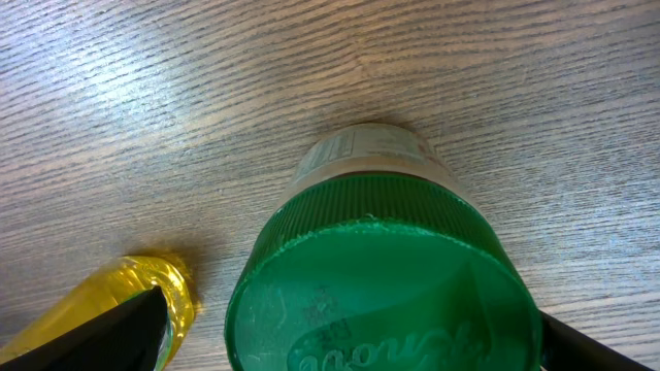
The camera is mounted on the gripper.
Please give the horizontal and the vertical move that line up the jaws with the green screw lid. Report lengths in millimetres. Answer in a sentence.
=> Move 11 mm right and 35 mm up.
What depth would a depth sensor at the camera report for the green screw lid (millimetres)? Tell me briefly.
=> Roughly 65 mm from the viewpoint.
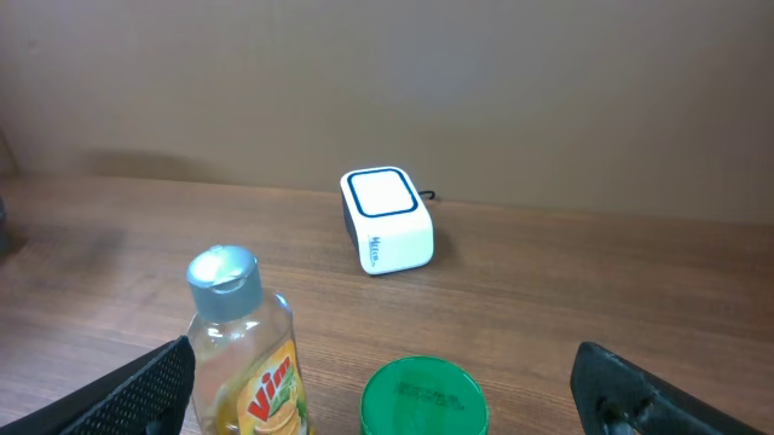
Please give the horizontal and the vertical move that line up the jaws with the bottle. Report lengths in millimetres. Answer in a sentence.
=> Move 67 mm left and 90 mm down.
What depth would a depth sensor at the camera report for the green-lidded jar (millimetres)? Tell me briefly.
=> Roughly 204 mm from the viewpoint.
